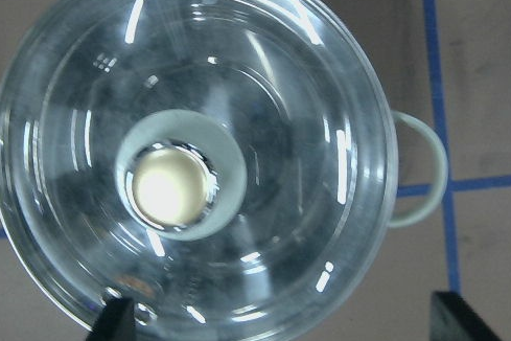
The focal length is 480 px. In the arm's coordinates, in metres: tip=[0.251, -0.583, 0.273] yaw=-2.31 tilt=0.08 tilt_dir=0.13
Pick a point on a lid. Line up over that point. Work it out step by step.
Lid: pixel (236, 158)
Spot straight below the gripper: (276, 199)
Offset right in the picture ~ -0.022 m
Offset up in the picture ~ 0.035 m
Picture right, in the arm's axes = (cos(yaw), sin(yaw)) = (cos(-2.31), sin(-2.31)) = (-0.674, -0.739)
Picture up, in the arm's axes = (-sin(yaw), cos(yaw)) = (0.739, -0.674)
Move = offset right * picture right + offset up * picture up = -0.022 * (-0.674, -0.739) + 0.035 * (0.739, -0.674) = (0.041, -0.007) m
Target = tip + move = (0.251, -0.583) + (0.041, -0.007) = (0.292, -0.590) m
Distance to move = sqrt(0.041**2 + (-0.007)**2) = 0.042 m
Lined up before moving (within 0.02 m)? 0.042 >= 0.02, so no
